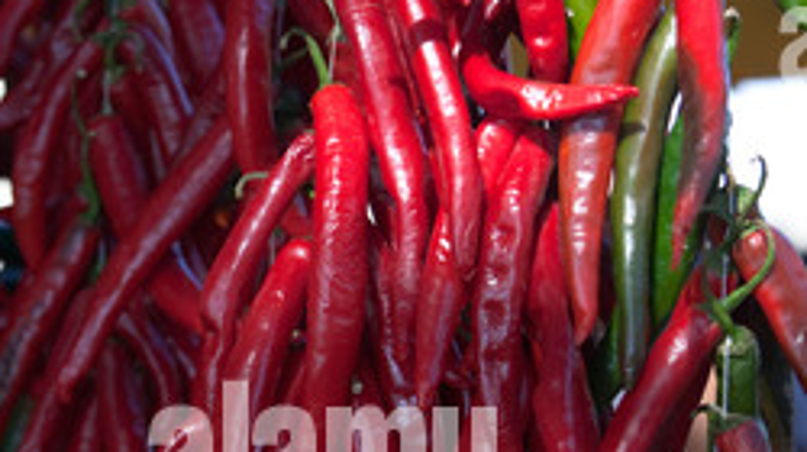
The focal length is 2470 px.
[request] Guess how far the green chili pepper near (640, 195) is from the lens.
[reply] Approximately 68.5cm
